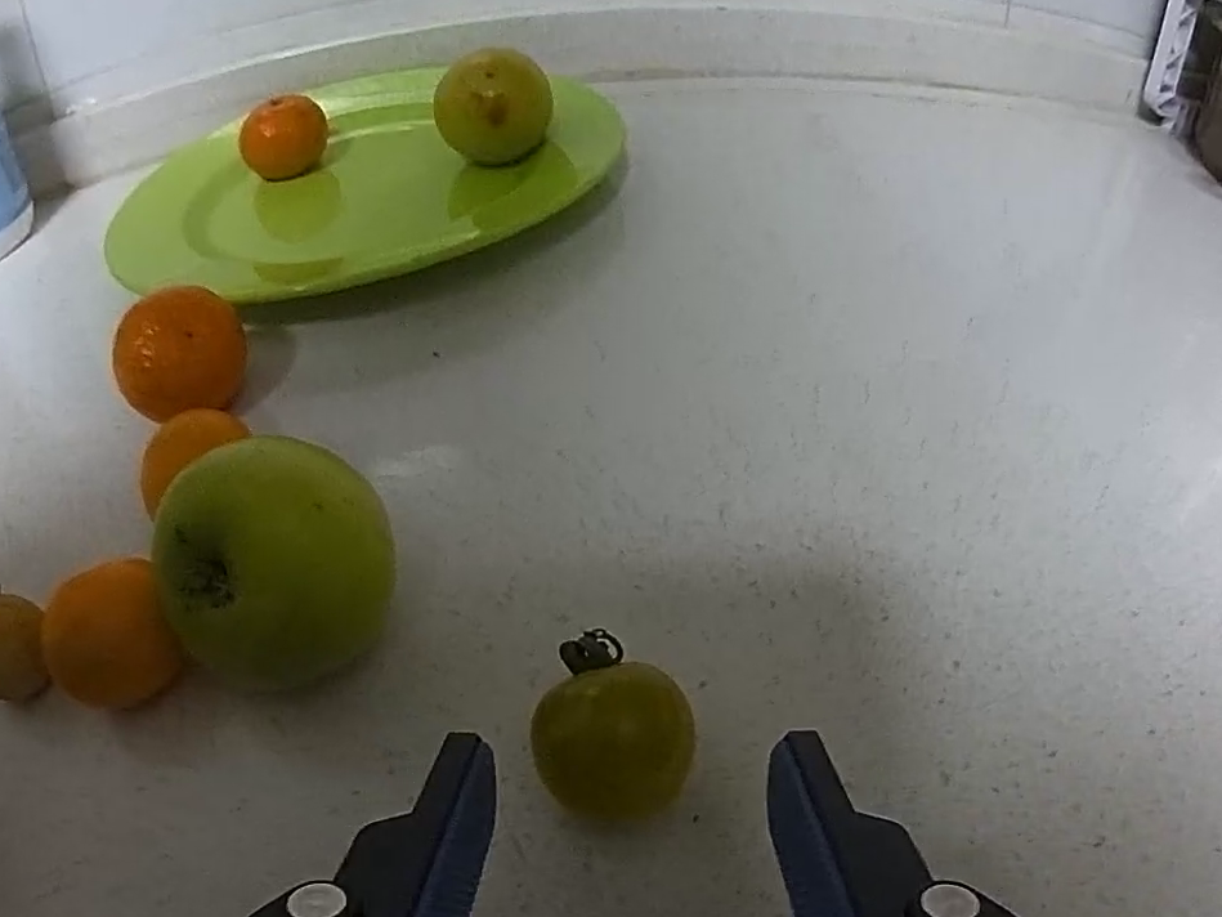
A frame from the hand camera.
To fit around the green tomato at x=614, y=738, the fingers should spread 2.8 cm.
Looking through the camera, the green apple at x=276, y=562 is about 12.9 cm away.
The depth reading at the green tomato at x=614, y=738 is 12.7 cm.
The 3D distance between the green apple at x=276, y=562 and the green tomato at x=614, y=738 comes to 6.5 cm.
